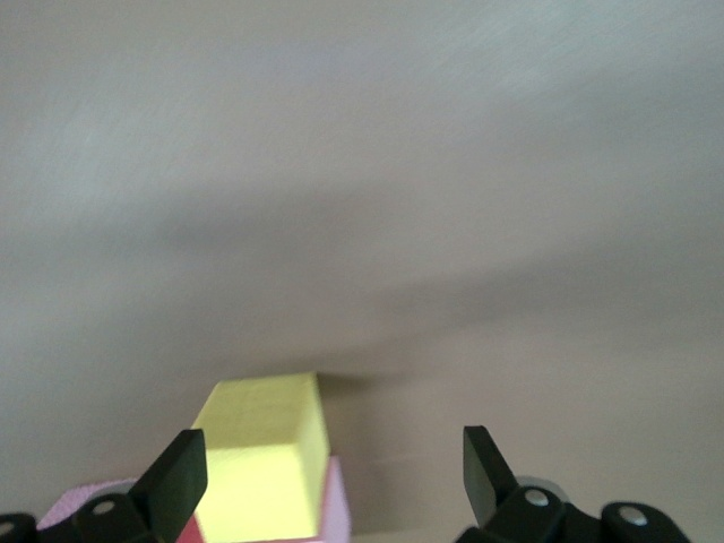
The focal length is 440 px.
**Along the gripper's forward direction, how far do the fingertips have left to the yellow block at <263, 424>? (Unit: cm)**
5.2 cm.

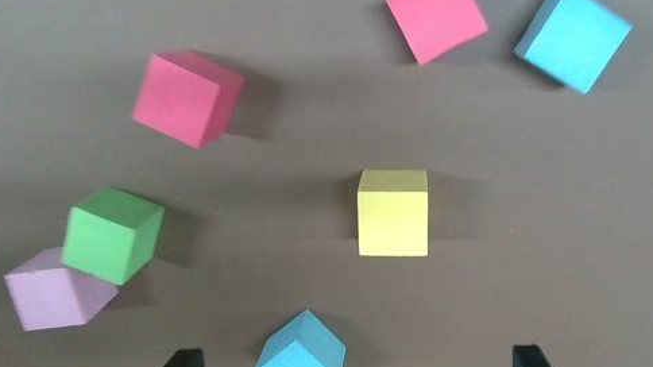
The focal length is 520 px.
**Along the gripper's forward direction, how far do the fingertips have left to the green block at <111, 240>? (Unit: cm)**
29.9 cm.

